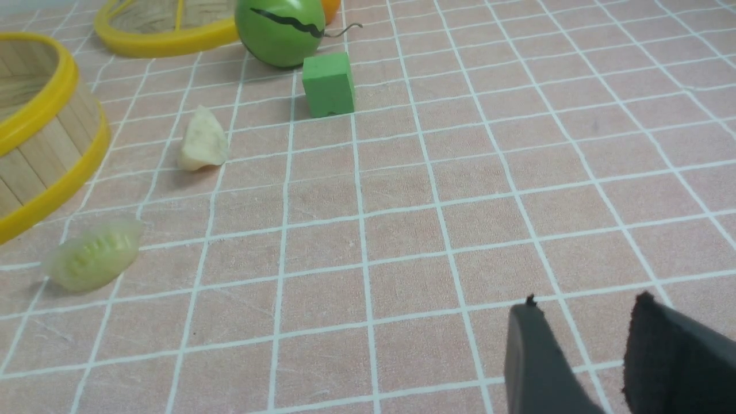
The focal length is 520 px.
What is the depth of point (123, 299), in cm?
29.9
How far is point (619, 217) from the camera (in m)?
0.30
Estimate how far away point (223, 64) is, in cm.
49.3
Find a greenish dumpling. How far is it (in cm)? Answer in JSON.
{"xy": [92, 253], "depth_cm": 30.3}
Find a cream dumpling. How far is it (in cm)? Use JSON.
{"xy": [202, 141], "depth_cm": 37.9}
